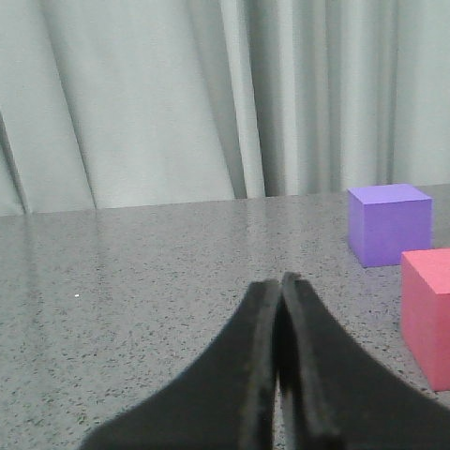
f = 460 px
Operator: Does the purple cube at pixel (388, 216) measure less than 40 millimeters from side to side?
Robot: No.
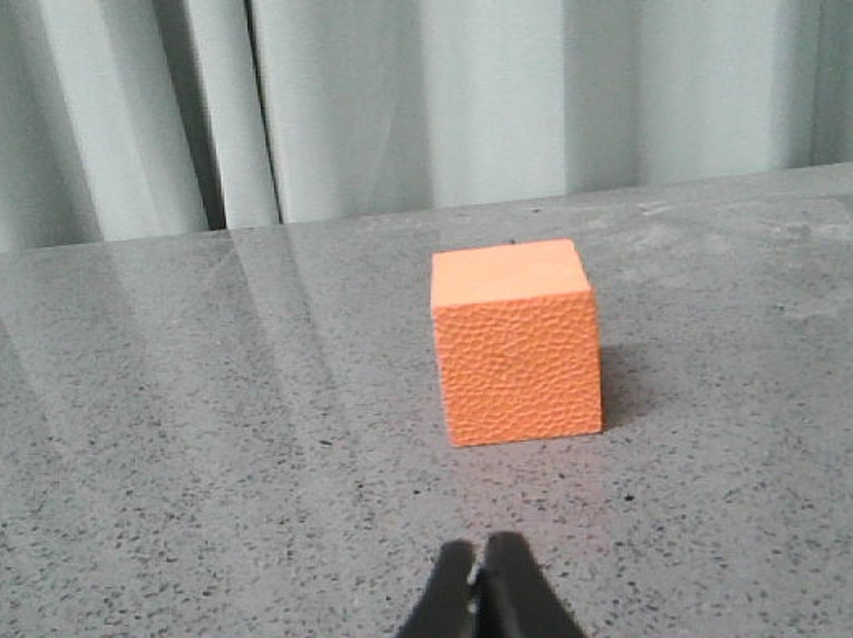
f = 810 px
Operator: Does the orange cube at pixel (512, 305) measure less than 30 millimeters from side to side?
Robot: No.
